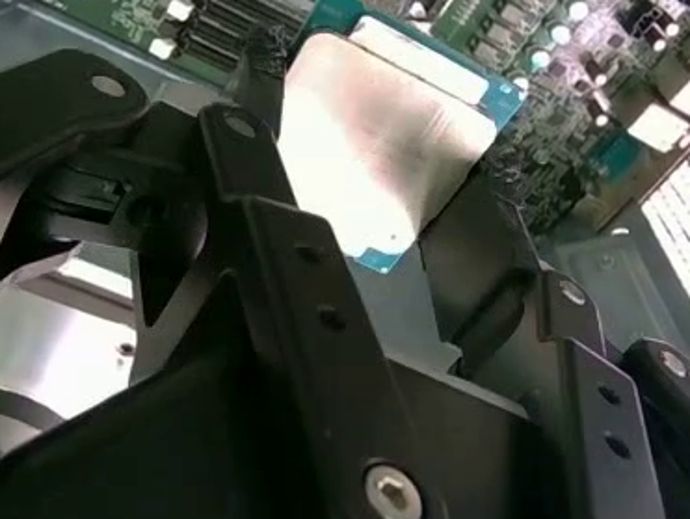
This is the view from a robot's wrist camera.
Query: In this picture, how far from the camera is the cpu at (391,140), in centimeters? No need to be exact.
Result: 15 centimeters
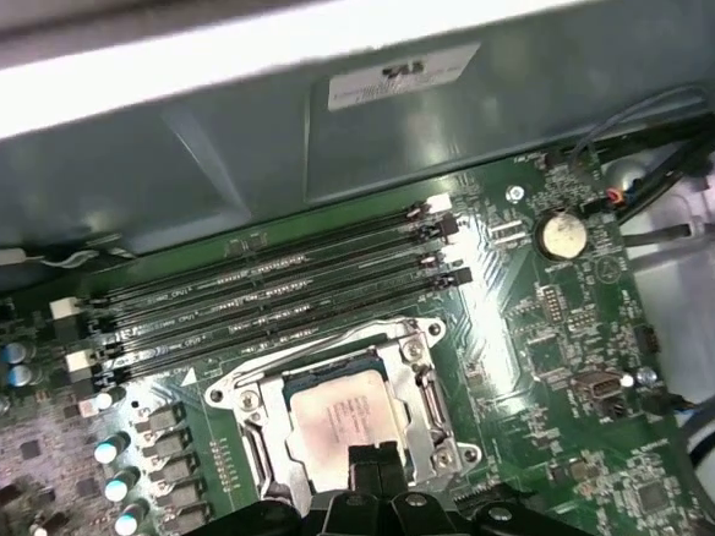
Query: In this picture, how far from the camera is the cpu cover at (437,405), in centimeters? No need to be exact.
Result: 20 centimeters
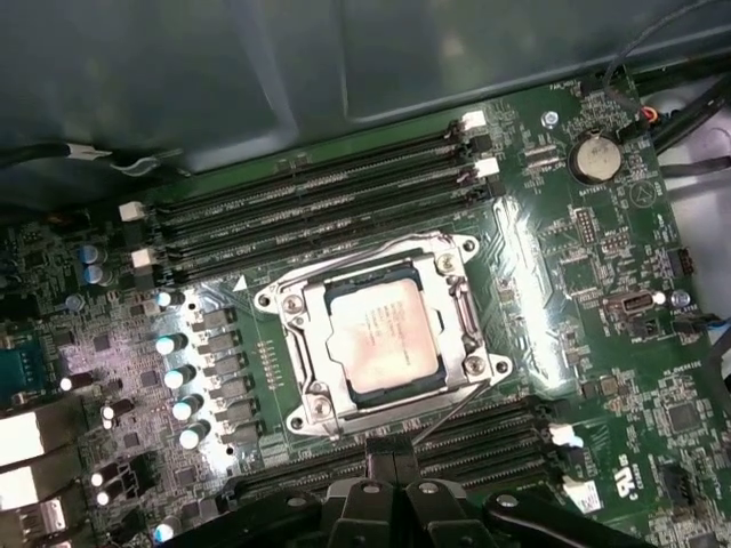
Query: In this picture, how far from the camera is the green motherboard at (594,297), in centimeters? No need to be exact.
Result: 20 centimeters
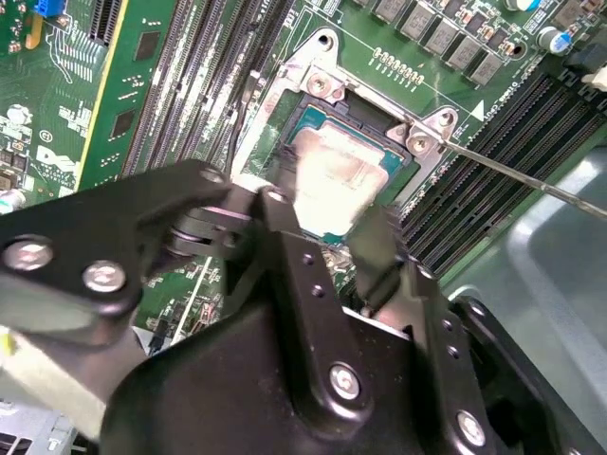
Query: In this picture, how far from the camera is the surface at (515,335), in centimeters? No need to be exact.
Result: 16 centimeters
